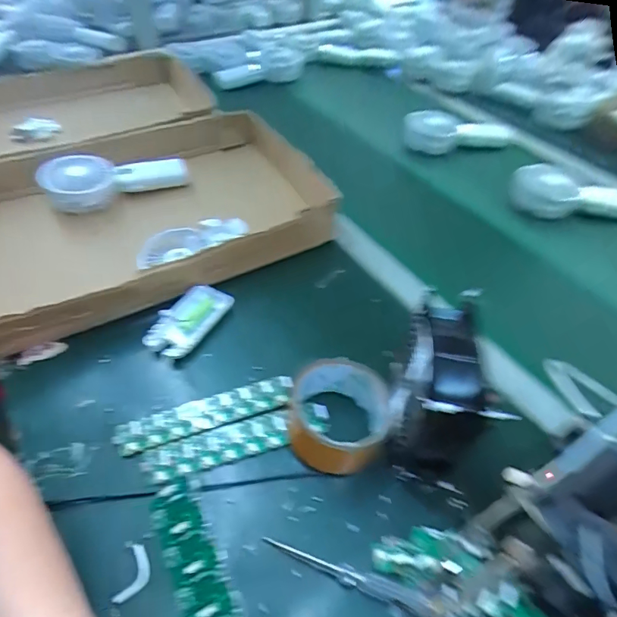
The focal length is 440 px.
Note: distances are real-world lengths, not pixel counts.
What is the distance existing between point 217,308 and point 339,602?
0.980 feet

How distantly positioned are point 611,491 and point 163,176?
0.60 m

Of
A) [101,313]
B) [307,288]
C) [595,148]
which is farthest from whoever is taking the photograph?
[595,148]

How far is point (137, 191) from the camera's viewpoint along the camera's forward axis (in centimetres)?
61.7

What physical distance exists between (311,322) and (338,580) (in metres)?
0.26

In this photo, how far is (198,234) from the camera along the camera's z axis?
0.55 m

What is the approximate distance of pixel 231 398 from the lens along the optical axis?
0.42 metres

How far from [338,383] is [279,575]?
0.17 metres

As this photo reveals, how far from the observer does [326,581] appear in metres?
0.33

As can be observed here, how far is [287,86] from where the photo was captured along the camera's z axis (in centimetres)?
92.0

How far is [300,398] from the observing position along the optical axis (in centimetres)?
42.3

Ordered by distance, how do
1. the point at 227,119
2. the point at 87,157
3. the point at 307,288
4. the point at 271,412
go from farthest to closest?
the point at 227,119 → the point at 87,157 → the point at 307,288 → the point at 271,412

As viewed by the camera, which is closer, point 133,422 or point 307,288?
point 133,422

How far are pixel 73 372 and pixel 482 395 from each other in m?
0.38

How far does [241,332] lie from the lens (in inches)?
19.14

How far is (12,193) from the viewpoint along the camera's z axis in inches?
22.64

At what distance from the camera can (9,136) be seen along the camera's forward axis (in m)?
0.66

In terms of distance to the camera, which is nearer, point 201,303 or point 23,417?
point 23,417

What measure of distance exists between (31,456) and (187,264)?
0.23 meters

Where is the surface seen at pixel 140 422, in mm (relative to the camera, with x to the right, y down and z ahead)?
(-151, 103, 395)

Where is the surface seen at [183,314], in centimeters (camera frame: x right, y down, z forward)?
(-13.4, 0.6, 47.1)

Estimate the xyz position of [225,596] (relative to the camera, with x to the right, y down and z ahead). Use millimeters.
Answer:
(-39, 134, 203)

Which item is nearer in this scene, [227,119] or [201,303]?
[201,303]
